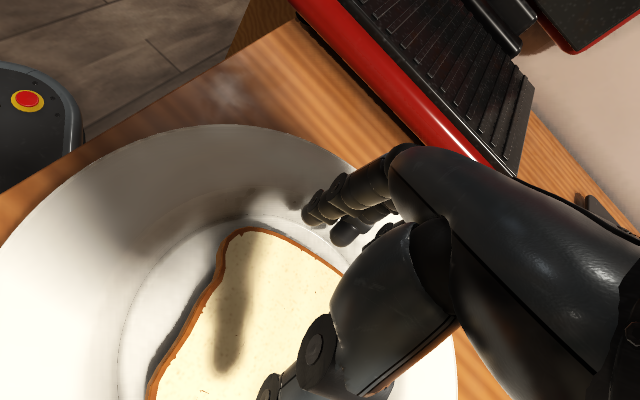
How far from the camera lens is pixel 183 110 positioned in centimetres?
24.0

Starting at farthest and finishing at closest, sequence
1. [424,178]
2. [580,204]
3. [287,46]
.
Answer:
[580,204], [287,46], [424,178]

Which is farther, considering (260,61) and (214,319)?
(260,61)

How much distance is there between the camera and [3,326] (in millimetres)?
136

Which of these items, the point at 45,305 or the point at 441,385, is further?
the point at 441,385

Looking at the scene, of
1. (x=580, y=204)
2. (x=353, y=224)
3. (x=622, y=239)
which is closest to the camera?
(x=622, y=239)

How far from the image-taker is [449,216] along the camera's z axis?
0.09 m

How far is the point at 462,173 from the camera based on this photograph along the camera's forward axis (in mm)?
94

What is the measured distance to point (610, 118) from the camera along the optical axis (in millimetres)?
539

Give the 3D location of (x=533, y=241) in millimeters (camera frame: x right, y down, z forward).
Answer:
(39, 8, 64)

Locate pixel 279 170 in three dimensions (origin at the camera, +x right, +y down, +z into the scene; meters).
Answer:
(-0.027, -0.020, 0.236)

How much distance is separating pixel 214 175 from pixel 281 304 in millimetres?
86

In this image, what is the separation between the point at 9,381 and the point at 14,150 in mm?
651

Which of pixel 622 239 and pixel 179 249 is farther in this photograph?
pixel 179 249

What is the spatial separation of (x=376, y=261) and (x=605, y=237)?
0.153ft

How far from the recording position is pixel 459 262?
0.243 feet

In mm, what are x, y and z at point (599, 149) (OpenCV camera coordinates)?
(461, -83, 574)

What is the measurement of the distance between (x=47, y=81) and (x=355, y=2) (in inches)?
26.74

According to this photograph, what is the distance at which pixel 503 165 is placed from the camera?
333 mm

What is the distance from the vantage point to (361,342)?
0.09m

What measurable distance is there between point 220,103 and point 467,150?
228 mm

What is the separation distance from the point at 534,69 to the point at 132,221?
1.989 ft

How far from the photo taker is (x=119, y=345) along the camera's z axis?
0.547 feet
